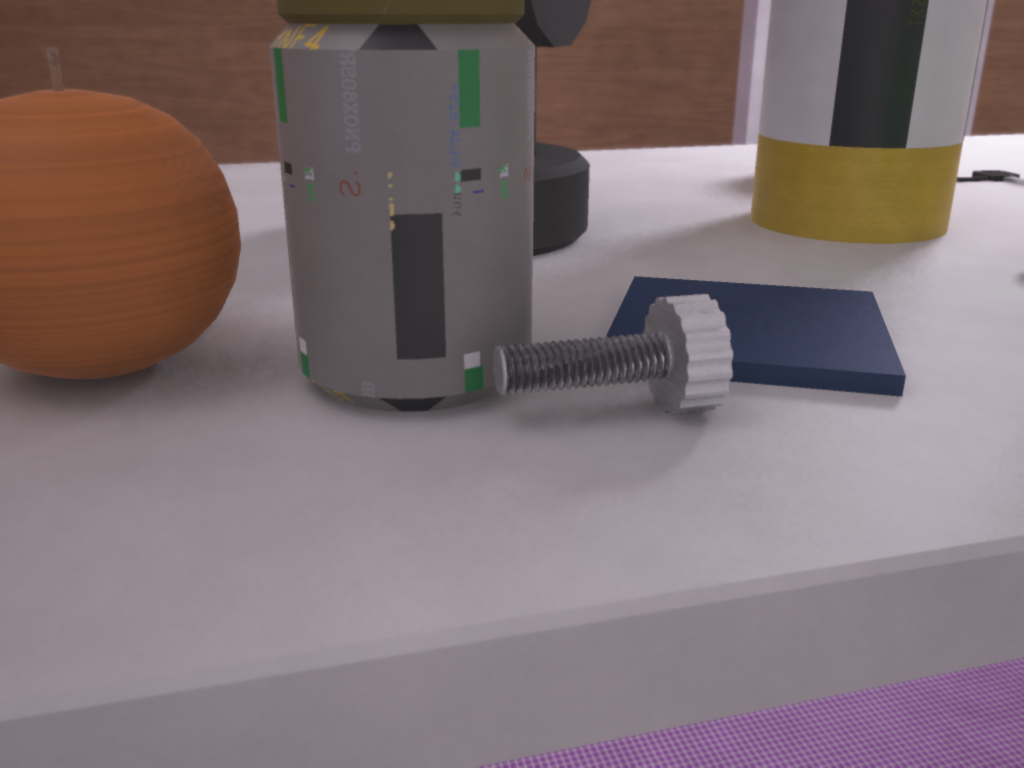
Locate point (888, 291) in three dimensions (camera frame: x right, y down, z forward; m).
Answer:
(0.134, -0.033, 0.330)

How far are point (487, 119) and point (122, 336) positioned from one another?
10.3cm

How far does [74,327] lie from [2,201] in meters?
0.032

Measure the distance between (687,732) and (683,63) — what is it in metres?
1.823

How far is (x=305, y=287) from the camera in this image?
224 millimetres

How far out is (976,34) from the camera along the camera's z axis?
37.9 cm

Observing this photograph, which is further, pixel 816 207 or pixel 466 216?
pixel 816 207

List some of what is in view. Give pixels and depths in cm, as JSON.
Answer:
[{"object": "jar", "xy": [406, 194], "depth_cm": 20.5}, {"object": "tile", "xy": [787, 333], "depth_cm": 26.9}]

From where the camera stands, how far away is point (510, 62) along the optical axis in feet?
0.679

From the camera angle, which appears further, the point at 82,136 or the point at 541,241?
the point at 541,241

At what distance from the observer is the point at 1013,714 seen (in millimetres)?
1324

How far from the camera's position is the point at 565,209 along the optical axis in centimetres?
37.8

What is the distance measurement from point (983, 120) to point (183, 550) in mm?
2578

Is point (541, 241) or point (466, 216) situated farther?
point (541, 241)

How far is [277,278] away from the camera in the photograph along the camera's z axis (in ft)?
1.134

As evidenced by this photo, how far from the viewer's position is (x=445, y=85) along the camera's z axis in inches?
7.81

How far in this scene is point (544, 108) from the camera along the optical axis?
2.660 m

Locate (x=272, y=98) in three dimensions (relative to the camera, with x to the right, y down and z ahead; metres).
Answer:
(-0.753, -0.898, 2.919)
